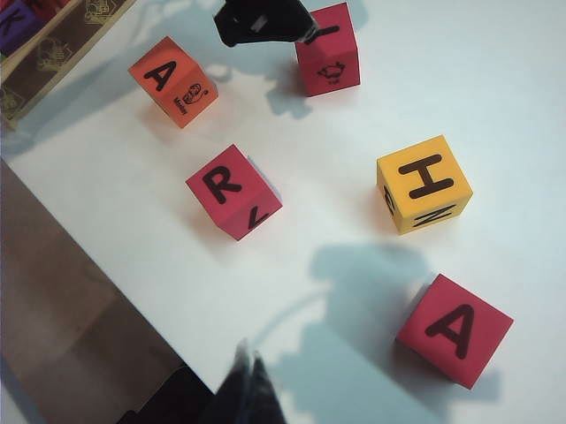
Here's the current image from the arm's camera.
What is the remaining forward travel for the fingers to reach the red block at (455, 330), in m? Looks like 0.116 meters.
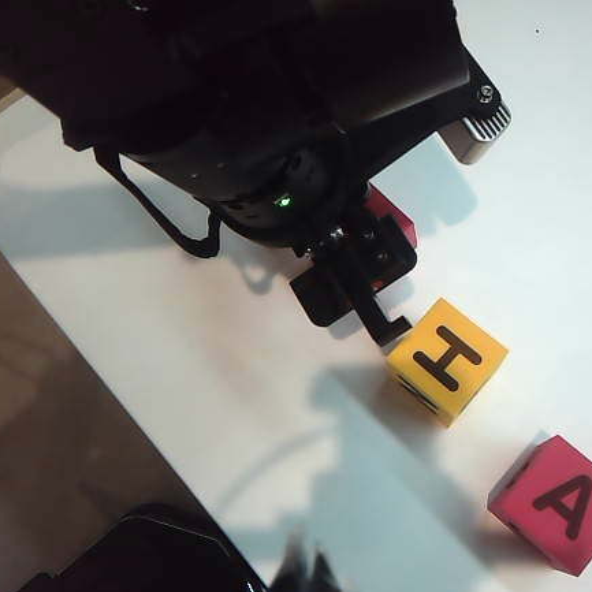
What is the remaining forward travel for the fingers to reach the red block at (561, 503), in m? Looks like 0.167 meters.
